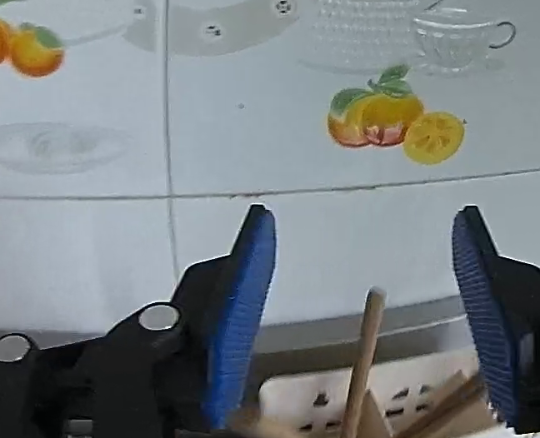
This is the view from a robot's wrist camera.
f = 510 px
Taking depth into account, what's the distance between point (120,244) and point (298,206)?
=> 0.121 m.
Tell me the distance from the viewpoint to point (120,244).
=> 0.332 m.
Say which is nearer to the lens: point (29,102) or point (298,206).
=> Point (29,102).
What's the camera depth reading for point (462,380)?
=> 0.312 m.
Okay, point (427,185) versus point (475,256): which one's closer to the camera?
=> Point (475,256).
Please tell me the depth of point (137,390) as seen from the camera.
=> 0.076 m.
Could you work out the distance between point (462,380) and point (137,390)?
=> 0.287 m.
